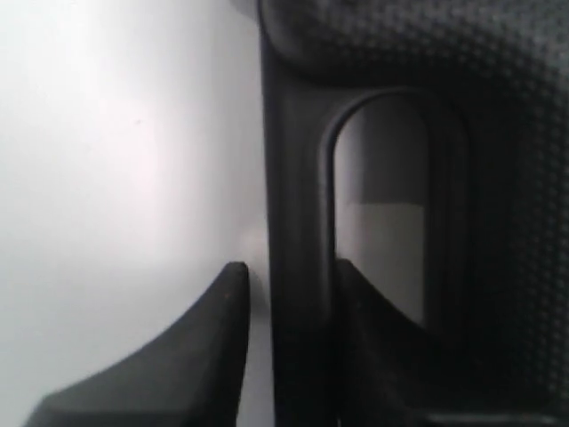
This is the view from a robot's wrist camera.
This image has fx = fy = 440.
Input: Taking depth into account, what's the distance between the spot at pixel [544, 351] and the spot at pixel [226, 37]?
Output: 97mm
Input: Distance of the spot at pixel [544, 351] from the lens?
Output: 73mm
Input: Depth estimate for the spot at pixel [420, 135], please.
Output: 117mm
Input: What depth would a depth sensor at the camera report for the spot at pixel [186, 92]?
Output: 117mm
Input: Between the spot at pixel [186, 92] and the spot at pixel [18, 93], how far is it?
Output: 46mm
